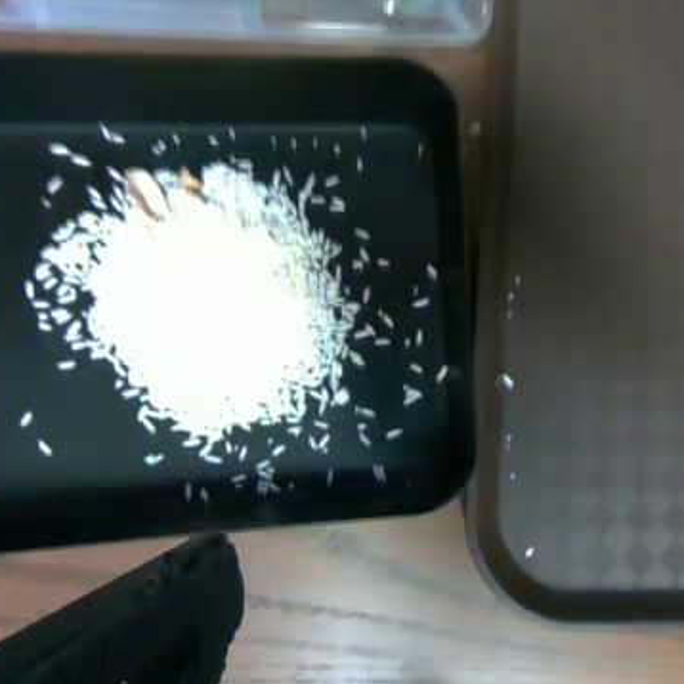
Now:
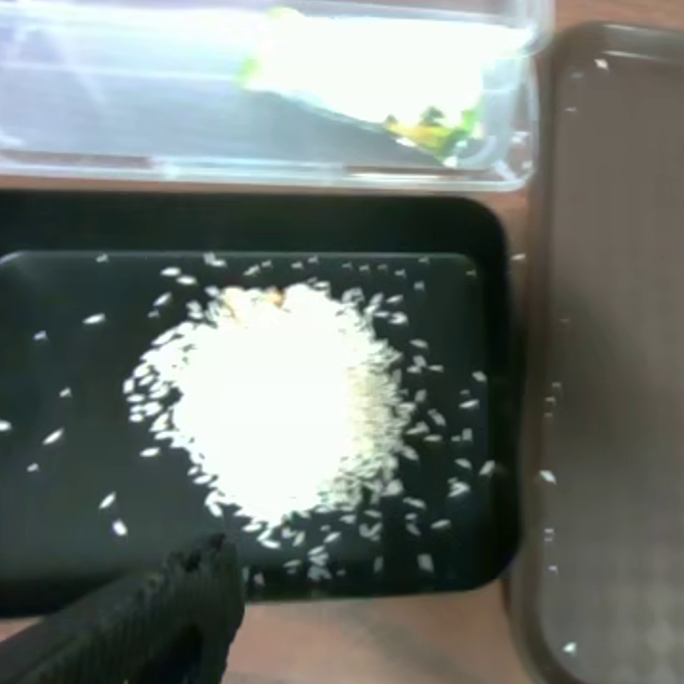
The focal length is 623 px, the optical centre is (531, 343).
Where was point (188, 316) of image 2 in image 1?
[88, 205]
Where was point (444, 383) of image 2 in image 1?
[391, 279]
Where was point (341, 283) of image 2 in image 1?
[266, 163]
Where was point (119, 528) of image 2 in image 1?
[44, 448]
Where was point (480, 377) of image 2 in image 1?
[431, 272]
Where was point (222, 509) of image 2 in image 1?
[156, 424]
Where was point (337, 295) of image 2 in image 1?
[263, 178]
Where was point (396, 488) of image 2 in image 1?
[344, 397]
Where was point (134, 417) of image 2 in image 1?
[43, 326]
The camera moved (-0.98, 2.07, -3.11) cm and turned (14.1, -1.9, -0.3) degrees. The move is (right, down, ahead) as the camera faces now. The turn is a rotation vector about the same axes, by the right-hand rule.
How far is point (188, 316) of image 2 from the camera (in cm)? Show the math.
In image 1: (88, 205)
Lens distortion: small
With the camera's turn undone = (88, 205) rotated by (-14.1, 1.9, 0.3) degrees = (129, 360)
Shift in x = 129 - 188 = -59 px
Pixels from centre = 129 - 531 = -402 px
Depth = (focal length * move right - pixels from centre * move ahead) / shift = (623 * (-0.98) - (-402) * (-3.11)) / (-59) = (-610.54 - 1250.22) / (-59) = -1860.76 / (-59) = 31.5 cm
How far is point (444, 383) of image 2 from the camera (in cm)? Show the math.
In image 1: (391, 279)
Lens distortion: small
With the camera's turn undone = (391, 279) rotated by (-14.1, 1.9, 0.3) degrees = (412, 432)
Shift in y = 432 - 383 = 49 px
Pixels from centre = 432 - 343 = 89 px
Depth = (focal length * move down - pixels from centre * move ahead) / shift = (623 * 2.07 - 89 * (-3.11)) / 49 = (1289.61 - (-276.79)) / 49 = 1566.4 / 49 = 32.0 cm
